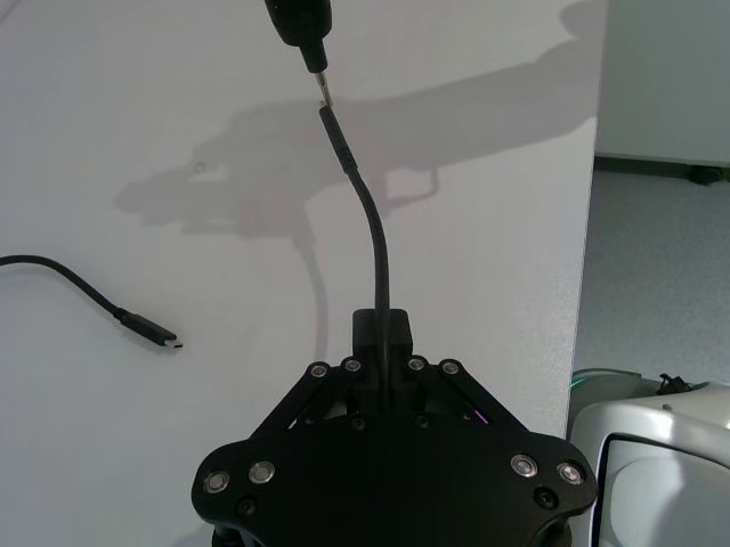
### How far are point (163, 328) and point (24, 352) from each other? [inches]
2.9

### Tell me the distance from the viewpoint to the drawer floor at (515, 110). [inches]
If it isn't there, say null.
null

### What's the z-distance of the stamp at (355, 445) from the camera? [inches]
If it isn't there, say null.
null

